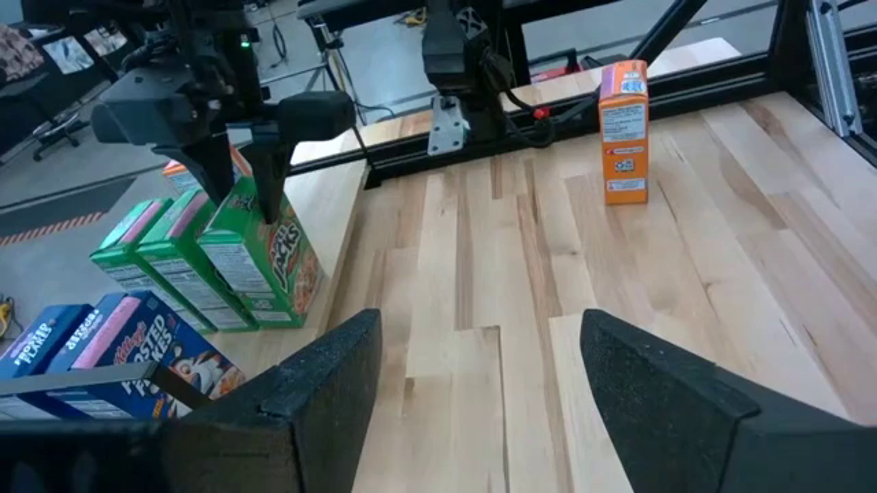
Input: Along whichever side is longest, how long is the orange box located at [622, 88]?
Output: Around 139 millimetres.
